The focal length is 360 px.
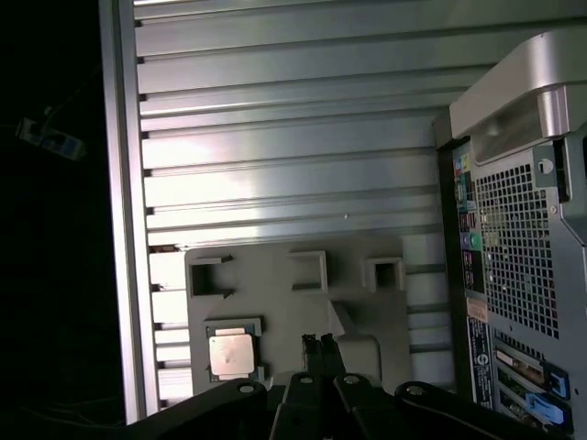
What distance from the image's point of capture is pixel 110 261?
1.21m

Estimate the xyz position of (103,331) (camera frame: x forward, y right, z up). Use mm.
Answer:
(1205, -630, -349)

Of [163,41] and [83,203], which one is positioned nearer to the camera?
[163,41]

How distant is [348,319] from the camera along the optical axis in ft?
0.94

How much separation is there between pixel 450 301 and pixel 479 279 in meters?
0.04

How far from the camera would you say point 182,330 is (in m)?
0.37

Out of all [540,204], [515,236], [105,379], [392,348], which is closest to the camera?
[540,204]

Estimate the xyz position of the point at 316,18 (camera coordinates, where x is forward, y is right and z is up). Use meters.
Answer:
(0.371, 0.026, 0.214)

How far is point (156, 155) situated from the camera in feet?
1.24

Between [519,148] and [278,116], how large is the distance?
0.22 meters

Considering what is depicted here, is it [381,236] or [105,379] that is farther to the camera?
[105,379]

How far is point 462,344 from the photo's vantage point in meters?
0.34

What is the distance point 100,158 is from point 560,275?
1.31 m

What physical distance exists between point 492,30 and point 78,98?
128.7 centimetres

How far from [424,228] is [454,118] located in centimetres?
11.0

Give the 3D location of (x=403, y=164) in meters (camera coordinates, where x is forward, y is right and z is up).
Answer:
(0.365, 0.112, 0.063)

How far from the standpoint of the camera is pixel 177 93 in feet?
1.24

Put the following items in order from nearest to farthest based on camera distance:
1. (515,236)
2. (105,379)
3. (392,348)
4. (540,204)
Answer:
(540,204), (515,236), (392,348), (105,379)

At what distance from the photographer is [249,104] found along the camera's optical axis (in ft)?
1.23

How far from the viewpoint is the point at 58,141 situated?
1218mm

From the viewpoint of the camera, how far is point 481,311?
12.36 inches

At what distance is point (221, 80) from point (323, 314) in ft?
0.86
